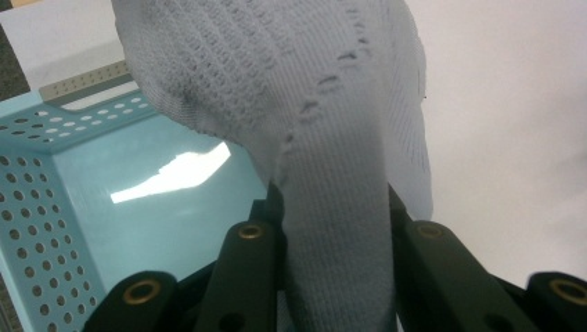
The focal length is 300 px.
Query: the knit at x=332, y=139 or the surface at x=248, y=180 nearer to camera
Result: the knit at x=332, y=139
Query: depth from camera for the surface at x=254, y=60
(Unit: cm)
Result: 7.8 cm
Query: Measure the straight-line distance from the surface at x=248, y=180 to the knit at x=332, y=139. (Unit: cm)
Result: 24.8 cm
